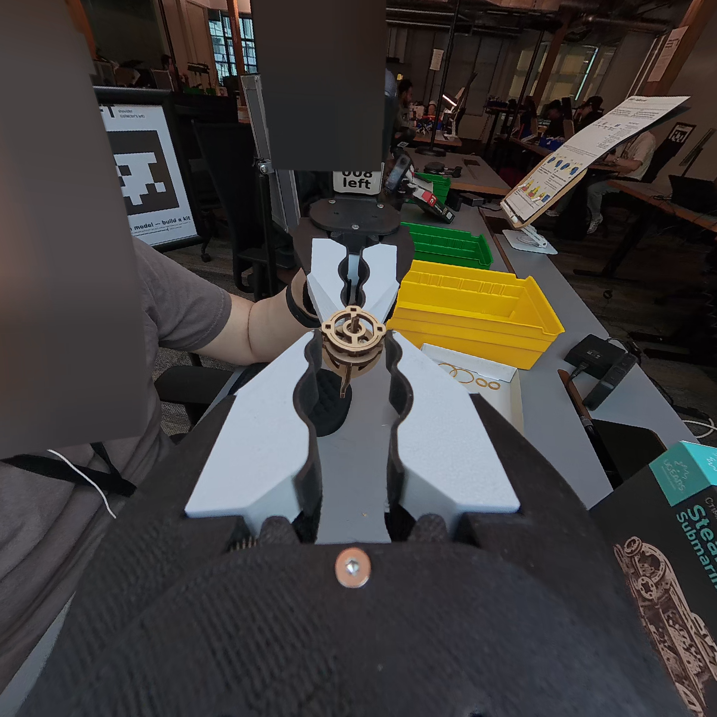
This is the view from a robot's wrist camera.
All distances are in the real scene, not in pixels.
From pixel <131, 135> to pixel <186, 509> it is 835 mm.
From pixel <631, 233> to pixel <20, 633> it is 3690 mm.
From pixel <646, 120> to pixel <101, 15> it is 6456 mm.
